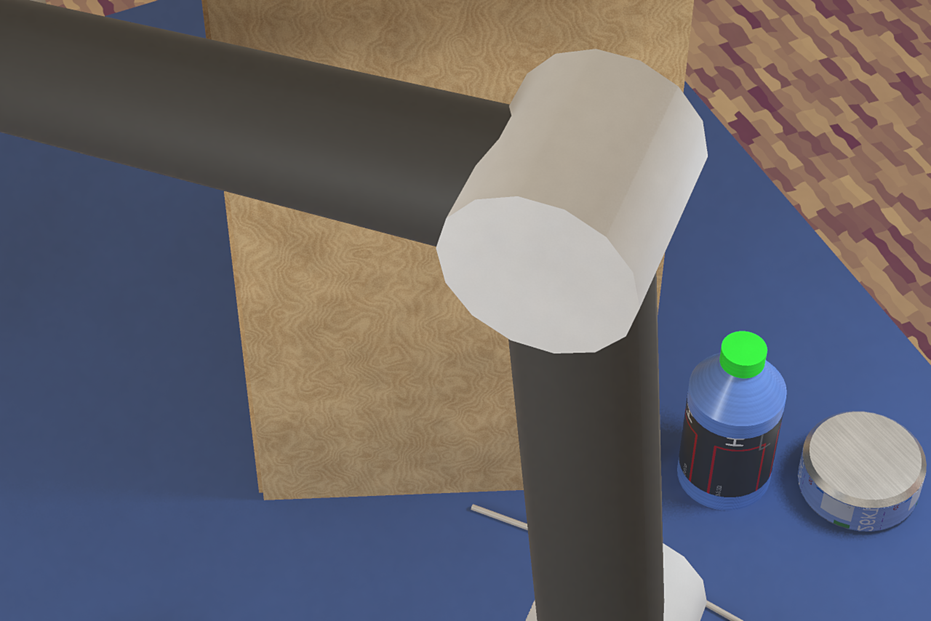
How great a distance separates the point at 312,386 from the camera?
1.312 m

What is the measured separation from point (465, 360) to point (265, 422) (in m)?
0.145

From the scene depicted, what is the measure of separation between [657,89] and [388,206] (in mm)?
133

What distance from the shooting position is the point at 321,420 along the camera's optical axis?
1.339m

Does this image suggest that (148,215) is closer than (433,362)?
No

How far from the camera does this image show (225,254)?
1.559 m

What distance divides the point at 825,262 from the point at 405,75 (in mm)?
547

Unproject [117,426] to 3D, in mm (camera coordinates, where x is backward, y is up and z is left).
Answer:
(-1444, -83, 250)

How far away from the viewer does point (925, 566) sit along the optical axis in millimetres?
1366

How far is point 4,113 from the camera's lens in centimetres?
103.5

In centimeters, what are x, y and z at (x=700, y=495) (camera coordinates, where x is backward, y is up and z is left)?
(-139.5, -12.9, -16.3)

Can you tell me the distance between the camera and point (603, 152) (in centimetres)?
86.0

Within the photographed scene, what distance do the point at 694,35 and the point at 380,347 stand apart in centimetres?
169.7

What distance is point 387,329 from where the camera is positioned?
1.274 metres

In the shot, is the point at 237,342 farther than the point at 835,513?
Yes

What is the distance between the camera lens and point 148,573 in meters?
1.359

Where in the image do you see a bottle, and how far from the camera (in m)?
(732, 425), 1.328 m

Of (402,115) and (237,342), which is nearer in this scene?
(402,115)
